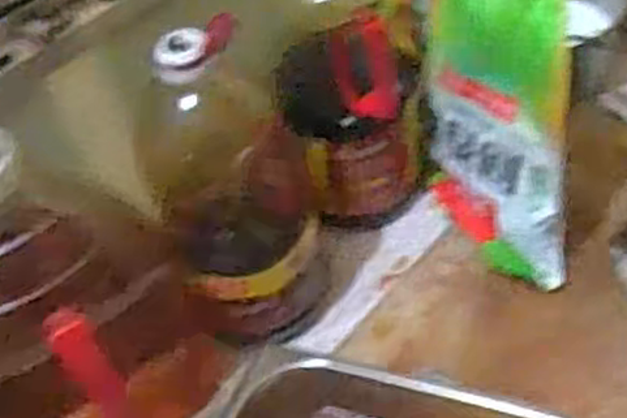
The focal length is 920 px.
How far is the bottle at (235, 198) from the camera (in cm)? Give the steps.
Edge pixels: (172, 28), (286, 338)
True span ≈ 23.7 cm
Span in pixels = √((286 - 172)² + (338 - 28)²) = 330 px
Depth = focal length × true span / span in pixels = 920 × 23.7 / 330 = 66.1 cm
